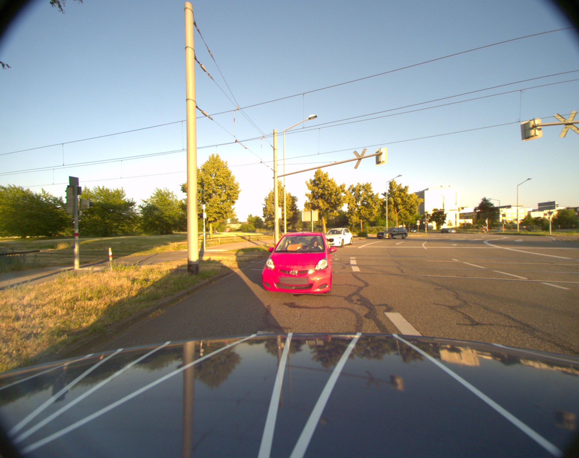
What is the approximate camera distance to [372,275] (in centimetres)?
699

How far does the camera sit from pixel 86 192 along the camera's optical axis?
37682 mm

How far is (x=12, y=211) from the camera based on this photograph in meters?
30.5

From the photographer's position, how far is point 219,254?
14180mm

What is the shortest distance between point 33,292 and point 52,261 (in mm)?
9824

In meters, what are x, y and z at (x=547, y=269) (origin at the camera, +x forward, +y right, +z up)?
(7.26, 9.16, -1.36)

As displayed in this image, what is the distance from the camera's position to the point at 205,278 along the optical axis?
675 centimetres

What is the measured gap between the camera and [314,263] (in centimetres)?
478

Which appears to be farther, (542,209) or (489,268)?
(542,209)

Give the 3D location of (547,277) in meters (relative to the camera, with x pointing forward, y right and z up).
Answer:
(6.08, 7.69, -1.39)

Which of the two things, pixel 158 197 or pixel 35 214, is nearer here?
pixel 35 214

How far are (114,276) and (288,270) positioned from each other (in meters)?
6.73

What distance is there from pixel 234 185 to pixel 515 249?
24263 mm

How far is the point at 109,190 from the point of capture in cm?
3863

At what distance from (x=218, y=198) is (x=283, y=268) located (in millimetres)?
18086

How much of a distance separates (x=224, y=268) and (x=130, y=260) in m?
7.10

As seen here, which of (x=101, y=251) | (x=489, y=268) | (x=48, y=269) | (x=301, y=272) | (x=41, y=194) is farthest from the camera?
(x=41, y=194)

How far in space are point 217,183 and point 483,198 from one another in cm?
8278

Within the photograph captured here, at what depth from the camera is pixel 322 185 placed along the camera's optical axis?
2562 centimetres

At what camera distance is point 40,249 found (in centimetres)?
1917

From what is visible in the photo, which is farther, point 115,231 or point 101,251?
point 115,231

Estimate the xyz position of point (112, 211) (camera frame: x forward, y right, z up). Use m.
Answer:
(38.20, -33.45, 3.77)

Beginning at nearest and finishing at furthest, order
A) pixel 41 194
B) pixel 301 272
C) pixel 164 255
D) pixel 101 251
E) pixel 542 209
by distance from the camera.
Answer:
1. pixel 301 272
2. pixel 164 255
3. pixel 101 251
4. pixel 542 209
5. pixel 41 194
